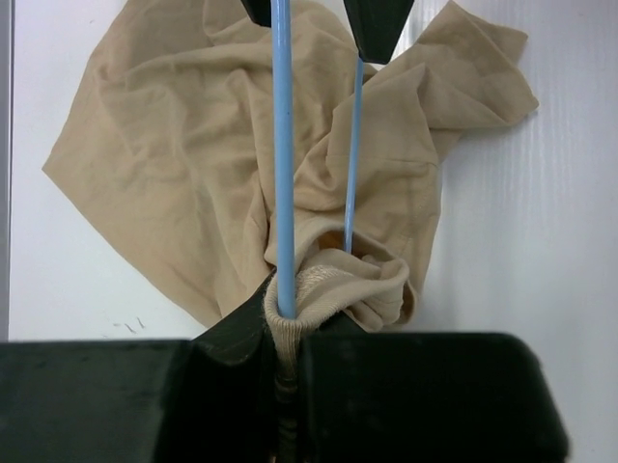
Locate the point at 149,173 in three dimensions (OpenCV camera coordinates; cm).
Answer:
(-17.1, -6.2, 39.3)

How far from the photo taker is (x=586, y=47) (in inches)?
10.40

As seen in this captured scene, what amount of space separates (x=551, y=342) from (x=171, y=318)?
1.133ft

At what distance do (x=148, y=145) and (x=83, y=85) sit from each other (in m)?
0.14

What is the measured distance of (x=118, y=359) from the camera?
0.03 metres

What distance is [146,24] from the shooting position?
1.334 feet

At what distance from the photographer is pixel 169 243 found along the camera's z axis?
1.289ft

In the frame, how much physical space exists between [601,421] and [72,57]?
2.081 ft

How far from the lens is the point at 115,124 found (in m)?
0.40

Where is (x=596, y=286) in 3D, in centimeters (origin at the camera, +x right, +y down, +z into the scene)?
(19.7, 3.8, 26.0)

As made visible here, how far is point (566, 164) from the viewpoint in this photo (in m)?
0.27

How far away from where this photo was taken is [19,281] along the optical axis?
0.49 meters

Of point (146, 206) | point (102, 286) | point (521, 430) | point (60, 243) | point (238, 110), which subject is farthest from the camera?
point (60, 243)

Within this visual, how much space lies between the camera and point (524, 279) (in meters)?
0.28

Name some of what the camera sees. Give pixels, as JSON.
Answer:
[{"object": "light-blue wire hanger", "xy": [283, 174]}]

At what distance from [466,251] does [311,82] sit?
182 mm

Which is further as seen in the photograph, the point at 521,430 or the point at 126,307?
the point at 126,307

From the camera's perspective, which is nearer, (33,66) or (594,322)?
(594,322)
